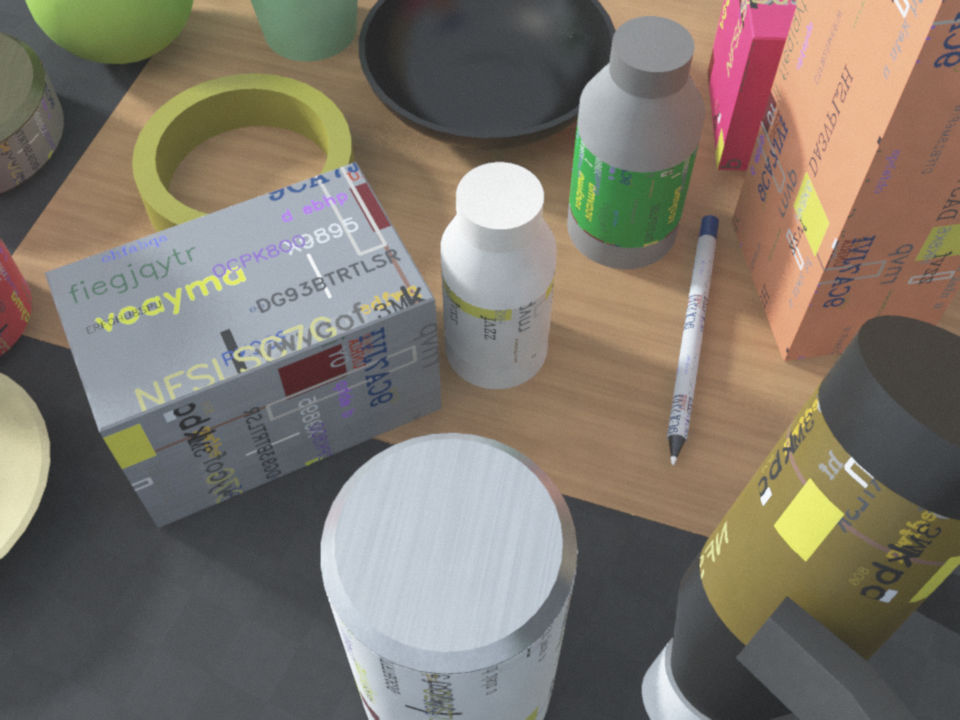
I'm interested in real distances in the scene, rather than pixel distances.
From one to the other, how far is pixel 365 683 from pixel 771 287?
9.54 inches

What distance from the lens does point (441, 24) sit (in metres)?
0.54

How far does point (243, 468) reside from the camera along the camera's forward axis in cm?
40.4

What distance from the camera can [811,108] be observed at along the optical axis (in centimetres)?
38.8

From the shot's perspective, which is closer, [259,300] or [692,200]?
[259,300]

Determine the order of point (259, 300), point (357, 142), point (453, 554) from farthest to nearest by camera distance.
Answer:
point (357, 142) > point (259, 300) > point (453, 554)

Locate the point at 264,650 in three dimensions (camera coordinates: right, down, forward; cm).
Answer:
(-7.6, 10.3, 38.6)

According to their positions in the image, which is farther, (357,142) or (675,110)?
(357,142)

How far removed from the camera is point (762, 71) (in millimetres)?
455

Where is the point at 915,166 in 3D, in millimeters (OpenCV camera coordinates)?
(141, -63, 355)

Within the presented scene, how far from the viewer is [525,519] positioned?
0.28m

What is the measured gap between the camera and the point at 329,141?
0.48 metres

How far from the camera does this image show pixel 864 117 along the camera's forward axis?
1.148 ft

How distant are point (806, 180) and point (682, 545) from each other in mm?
142

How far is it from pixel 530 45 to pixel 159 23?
0.18 m

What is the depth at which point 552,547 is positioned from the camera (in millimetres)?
277

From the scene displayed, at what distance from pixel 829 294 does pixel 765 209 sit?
0.05m
